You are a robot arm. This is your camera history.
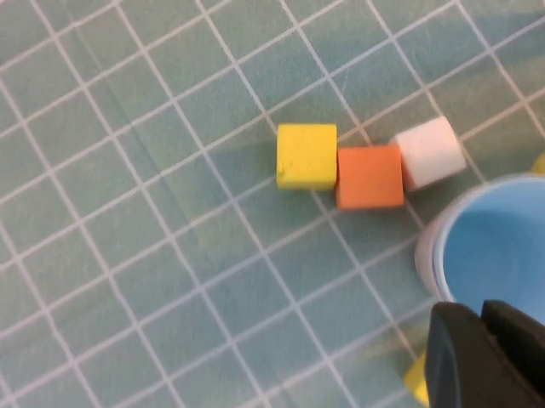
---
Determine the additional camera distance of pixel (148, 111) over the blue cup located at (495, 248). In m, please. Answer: 0.053 m
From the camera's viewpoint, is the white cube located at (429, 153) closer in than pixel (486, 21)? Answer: yes
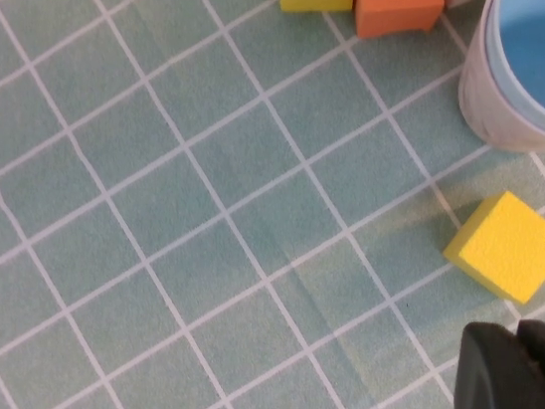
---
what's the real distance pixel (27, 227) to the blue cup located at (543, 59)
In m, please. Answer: 0.269 m
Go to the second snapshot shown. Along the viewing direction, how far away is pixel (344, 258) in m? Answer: 0.306 m
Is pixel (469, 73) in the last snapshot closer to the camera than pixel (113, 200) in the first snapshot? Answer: yes
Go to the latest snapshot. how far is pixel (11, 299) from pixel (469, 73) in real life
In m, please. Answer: 0.249 m
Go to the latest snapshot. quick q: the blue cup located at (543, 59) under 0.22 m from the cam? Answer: no
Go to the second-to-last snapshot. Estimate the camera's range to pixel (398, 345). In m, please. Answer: 0.333 m
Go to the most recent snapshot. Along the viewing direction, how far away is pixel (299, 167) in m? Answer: 0.314 m
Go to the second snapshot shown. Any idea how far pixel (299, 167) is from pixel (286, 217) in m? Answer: 0.027 m
